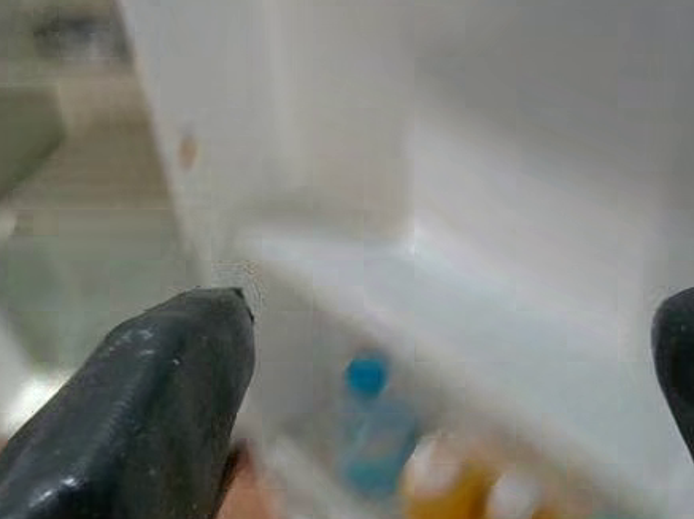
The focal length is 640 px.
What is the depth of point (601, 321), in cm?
31.9
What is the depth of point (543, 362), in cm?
31.1
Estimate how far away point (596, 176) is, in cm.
29.5
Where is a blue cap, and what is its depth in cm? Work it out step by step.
Location: (367, 372)
Edge pixels: (366, 356), (366, 395)
Apparent size = 395 − 356 = 39 px
Physical size ≈ 3.0 cm
Depth = focal length × physical size ÷ apparent size = 640 × 3.0 ÷ 39 = 49.2 cm
